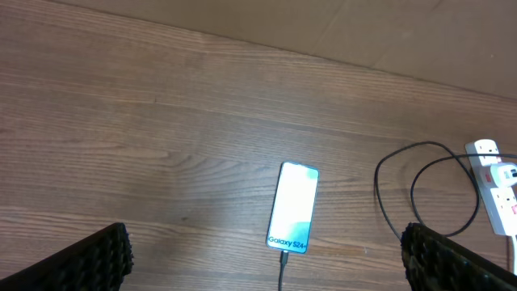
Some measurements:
need to line the fingers up with the phone at (292, 208), which way, left or right?
A: left B: right
B
Guess how far the phone at (292, 208) is from the lens.
A: 0.68 meters B: 0.49 meters
B
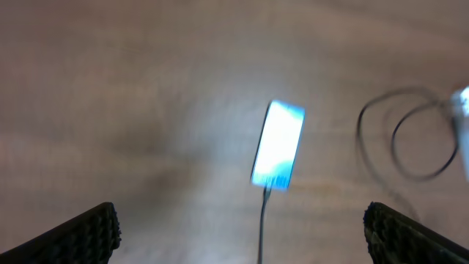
need to line the fingers up with the blurred phone, which way, left or right?
A: left B: right
B
Guess how far the blurred phone is from the lens.
A: 0.46 meters B: 2.88 meters C: 0.85 meters D: 1.56 meters
A
